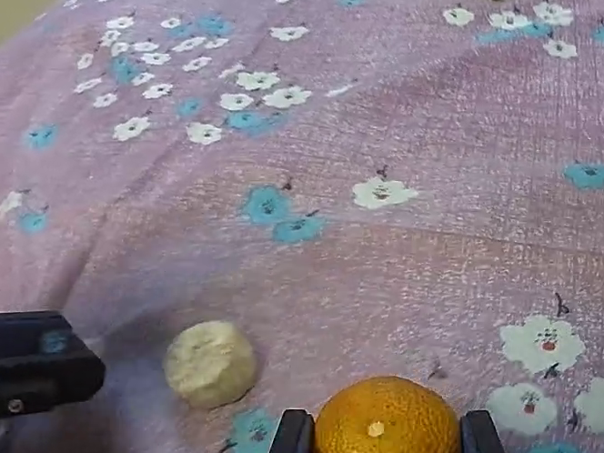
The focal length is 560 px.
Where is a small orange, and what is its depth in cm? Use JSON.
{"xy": [386, 436], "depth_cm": 10.3}
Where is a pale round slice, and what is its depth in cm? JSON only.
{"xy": [209, 366], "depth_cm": 17.2}
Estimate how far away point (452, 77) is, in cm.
28.3
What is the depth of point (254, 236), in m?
0.23
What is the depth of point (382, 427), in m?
0.10
